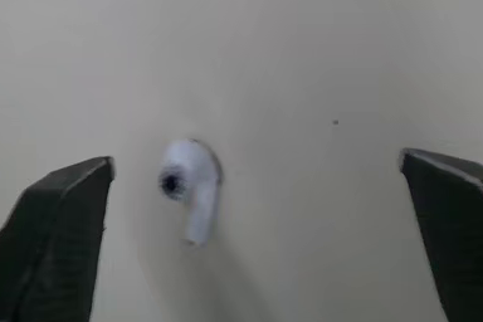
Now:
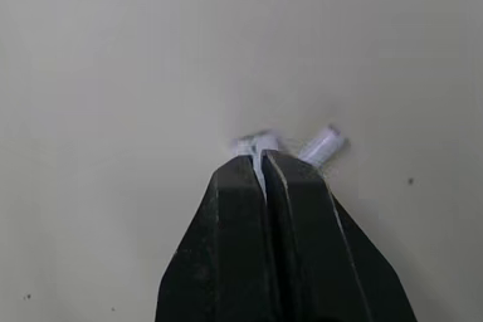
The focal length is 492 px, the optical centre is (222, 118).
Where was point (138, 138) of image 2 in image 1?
[101, 73]
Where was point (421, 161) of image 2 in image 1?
[362, 92]
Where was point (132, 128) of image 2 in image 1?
[95, 64]
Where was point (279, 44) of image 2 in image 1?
out of view
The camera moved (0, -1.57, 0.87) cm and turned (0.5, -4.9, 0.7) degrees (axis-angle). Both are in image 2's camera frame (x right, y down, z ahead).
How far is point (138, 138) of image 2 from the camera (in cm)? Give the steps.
Match in image 1: (101, 73)
Lens distortion: small
Without the rotation = (101, 73) rotated by (-0.5, 4.9, -0.7) degrees = (144, 79)
Disparity in y = 79 - 138 = -59 px
Pixels from centre = 79 - 118 = -39 px
Depth = (focal length · move down - pixels from centre · move ahead) / disparity = (492 · (-1.57) - (-39) · 0.87) / (-59) = (-772.44 - (-33.93)) / (-59) = -738.51 / (-59) = 12.5 cm
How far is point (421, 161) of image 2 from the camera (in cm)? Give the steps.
Match in image 1: (362, 92)
Lens distortion: small
Without the rotation = (362, 92) rotated by (-0.5, 4.9, -0.7) degrees = (408, 94)
Disparity in y = 94 - 161 = -67 px
Pixels from centre = 94 - 118 = -24 px
Depth = (focal length · move down - pixels from centre · move ahead) / disparity = (492 · (-1.57) - (-24) · 0.87) / (-67) = (-772.44 - (-20.88)) / (-67) = -751.56 / (-67) = 11.2 cm
